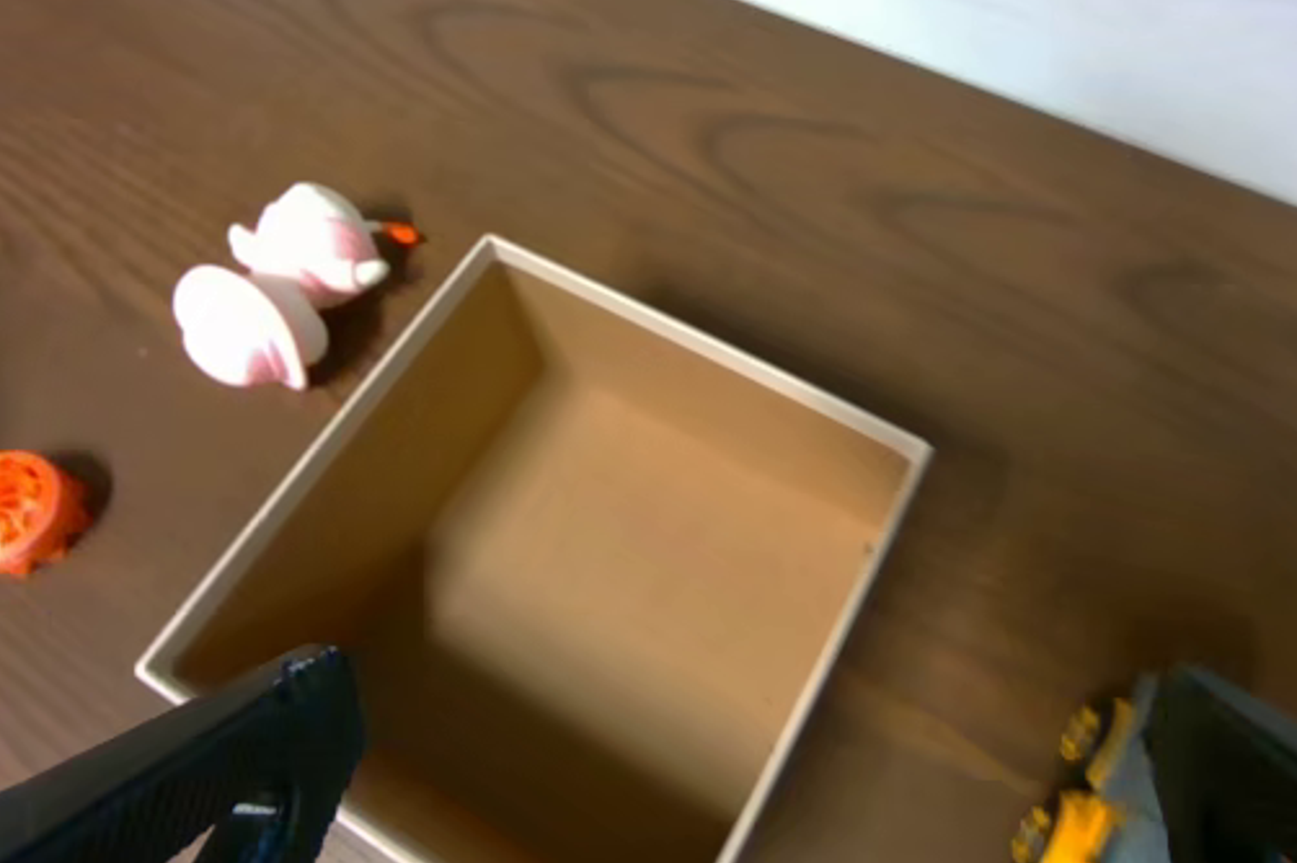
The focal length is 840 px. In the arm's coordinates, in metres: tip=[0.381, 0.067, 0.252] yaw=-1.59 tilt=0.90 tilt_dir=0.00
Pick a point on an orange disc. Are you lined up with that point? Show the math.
Orange disc: at (6, 510)
Spot straight below the gripper: (764, 793)
Offset right in the image ≈ -0.326 m
Offset up in the image ≈ 0.111 m
Image right, in the arm's axes = (cos(yaw), sin(yaw)) = (cos(-1.59), sin(-1.59)) = (-0.019, -1.000)
Image up, in the arm's axes = (-sin(yaw), cos(yaw)) = (1.000, -0.019)
Move = offset right * image right + offset up * image up = -0.326 * (-0.019, -1.000) + 0.111 * (1.000, -0.019) = (0.117, 0.324) m
Goal = tip + move = (0.381, 0.067) + (0.117, 0.324) = (0.498, 0.391) m
Distance to move = sqrt(0.117^2 + 0.324^2) = 0.344 m
Lined up (within 0.02 m)? 0.344 >= 0.02, so no
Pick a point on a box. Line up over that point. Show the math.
Box: at (574, 525)
Spot straight below the gripper: (764, 793)
Offset right in the image ≈ -0.085 m
Offset up in the image ≈ 0.114 m
Image right, in the arm's axes = (cos(yaw), sin(yaw)) = (cos(-1.59), sin(-1.59)) = (-0.019, -1.000)
Image up, in the arm's axes = (-sin(yaw), cos(yaw)) = (1.000, -0.019)
Move = offset right * image right + offset up * image up = -0.085 * (-0.019, -1.000) + 0.114 * (1.000, -0.019) = (0.116, 0.083) m
Goal = tip + move = (0.381, 0.067) + (0.116, 0.083) = (0.497, 0.150) m
Distance to move = sqrt(0.116^2 + 0.083^2) = 0.143 m
Lined up already (within 0.02 m)? 0.143 >= 0.02, so no
